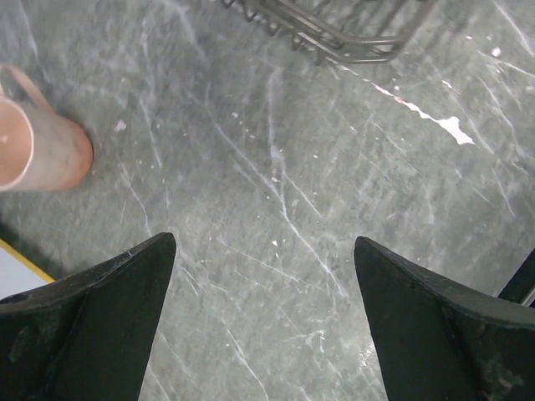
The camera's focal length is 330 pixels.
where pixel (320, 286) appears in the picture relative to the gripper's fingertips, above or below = below
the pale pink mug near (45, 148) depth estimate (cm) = 30.6
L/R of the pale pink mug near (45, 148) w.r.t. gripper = left
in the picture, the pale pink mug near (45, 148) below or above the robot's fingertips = above
